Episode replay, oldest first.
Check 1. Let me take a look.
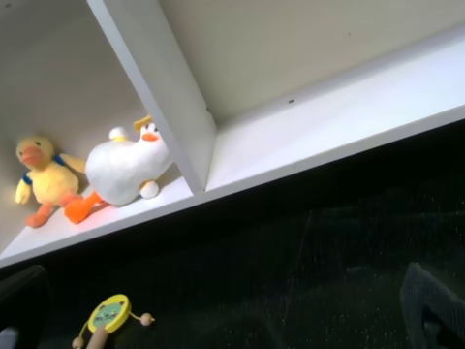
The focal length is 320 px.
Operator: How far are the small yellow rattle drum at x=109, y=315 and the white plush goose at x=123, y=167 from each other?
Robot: 0.164 meters
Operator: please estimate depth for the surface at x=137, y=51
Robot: 0.279 meters
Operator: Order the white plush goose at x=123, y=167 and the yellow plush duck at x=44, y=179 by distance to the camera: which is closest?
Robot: The white plush goose
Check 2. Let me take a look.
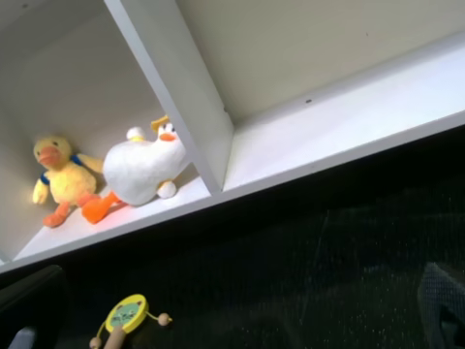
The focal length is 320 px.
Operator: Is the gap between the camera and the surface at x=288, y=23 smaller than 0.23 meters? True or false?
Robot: False
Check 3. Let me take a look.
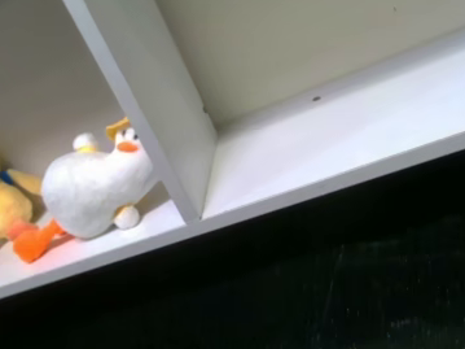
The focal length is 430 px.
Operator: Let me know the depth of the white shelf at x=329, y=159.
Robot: 0.324 meters
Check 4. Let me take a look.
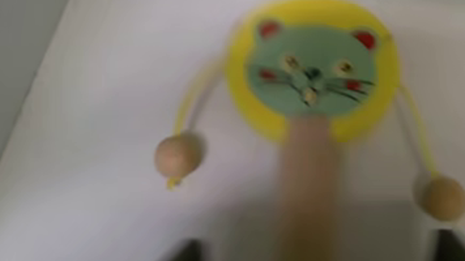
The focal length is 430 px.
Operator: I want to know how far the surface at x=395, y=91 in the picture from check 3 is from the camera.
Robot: 0.381 meters
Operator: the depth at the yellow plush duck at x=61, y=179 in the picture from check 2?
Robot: 0.452 meters
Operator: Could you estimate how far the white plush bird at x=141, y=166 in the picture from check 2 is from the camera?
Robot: 0.346 meters
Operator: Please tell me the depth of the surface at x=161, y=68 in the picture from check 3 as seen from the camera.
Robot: 0.365 meters
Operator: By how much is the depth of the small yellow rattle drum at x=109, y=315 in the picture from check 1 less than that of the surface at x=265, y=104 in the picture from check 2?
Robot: 0.145 meters
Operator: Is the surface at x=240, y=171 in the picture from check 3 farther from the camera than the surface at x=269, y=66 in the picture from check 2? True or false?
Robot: False
